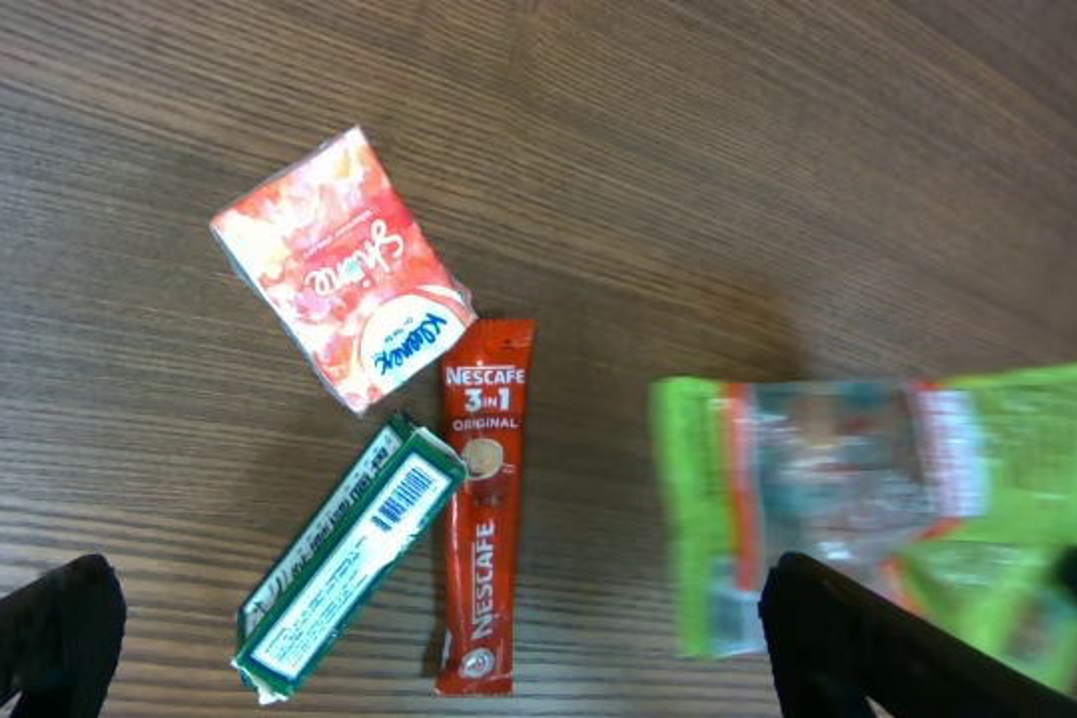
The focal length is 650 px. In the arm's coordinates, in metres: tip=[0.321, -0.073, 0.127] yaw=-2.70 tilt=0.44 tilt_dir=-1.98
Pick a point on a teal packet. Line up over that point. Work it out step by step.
Teal packet: at (407, 475)
Where the gripper would land: (312, 390)
Error right in the image ≈ 0.026 m
Error up in the image ≈ -0.023 m
Image right, in the arm's axes = (cos(yaw), sin(yaw)) = (cos(-2.70), sin(-2.70)) = (-0.904, -0.427)
Image up, in the arm's axes = (-sin(yaw), cos(yaw)) = (0.427, -0.904)
Move = error right × image right + error up × image up = 0.026 × (-0.904, -0.427) + (-0.023) × (0.427, -0.904) = (-0.033, 0.010) m
Goal = tip + move = (0.321, -0.073) + (-0.033, 0.010) = (0.288, -0.063) m
Distance to move = √((-0.033)² + 0.010²) = 0.034 m
Lined up before moving (within 0.02 m)? 0.034 ≥ 0.02, so no
